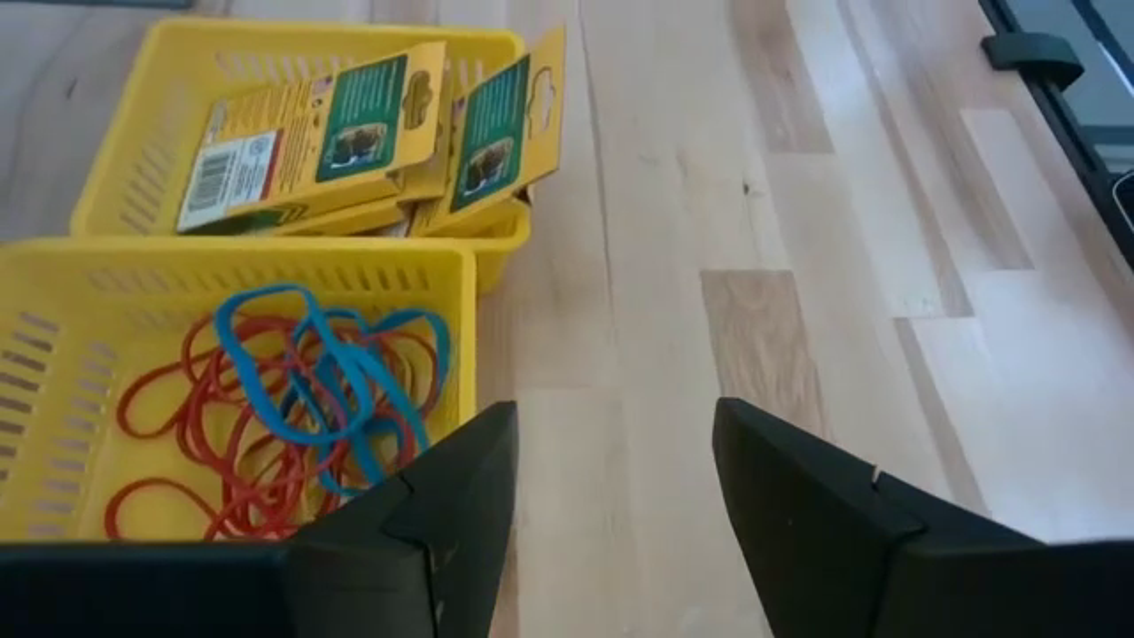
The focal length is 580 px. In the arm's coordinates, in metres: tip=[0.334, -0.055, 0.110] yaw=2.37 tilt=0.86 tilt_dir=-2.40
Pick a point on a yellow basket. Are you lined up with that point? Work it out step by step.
Yellow basket: pixel (103, 302)
Where the gripper would land if lowered straight down: (580, 532)
Error right in the image ≈ -0.175 m
Error up in the image ≈ 0.071 m
Image right, in the arm's axes = (cos(yaw), sin(yaw)) = (cos(2.37), sin(2.37)) = (-0.717, 0.697)
Image up, in the arm's axes = (-sin(yaw), cos(yaw)) = (-0.697, -0.717)
Move = error right × image right + error up × image up = -0.175 × (-0.717, 0.697) + 0.071 × (-0.697, -0.717) = (0.076, -0.173) m
Goal = tip + move = (0.334, -0.055) + (0.076, -0.173) = (0.410, -0.228) m
Distance to move = √(0.076² + (-0.173)²) = 0.189 m
Lined up (within 0.02 m)? 0.189 ≥ 0.02, so no
